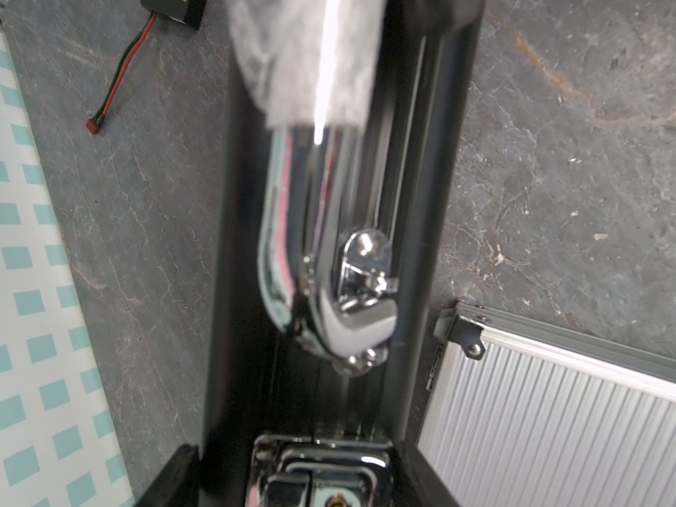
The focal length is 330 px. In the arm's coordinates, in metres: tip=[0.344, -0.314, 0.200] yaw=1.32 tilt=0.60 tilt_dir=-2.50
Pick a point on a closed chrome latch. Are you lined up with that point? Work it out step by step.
Closed chrome latch: pixel (318, 495)
Going straight down, the gripper lands at: (298, 463)
Error right in the image ≈ 0.012 m
Error up in the image ≈ 0.005 m, after correcting for the viewing angle (in raw pixels, the point is below the landing spot)
Image right, in the arm's axes = (cos(yaw), sin(yaw)) = (cos(1.32), sin(1.32)) = (0.248, 0.969)
Image up, in the arm's axes = (-sin(yaw), cos(yaw)) = (-0.969, 0.248)
Move = error right × image right + error up × image up = 0.012 × (0.248, 0.969) + 0.005 × (-0.969, 0.248) = (-0.002, 0.013) m
Target = tip + move = (0.344, -0.314) + (-0.002, 0.013) = (0.342, -0.301) m
Length of the move = √((-0.002)² + 0.013²) = 0.013 m
Lined up (within 0.02 m)? 0.013 < 0.02, so yes
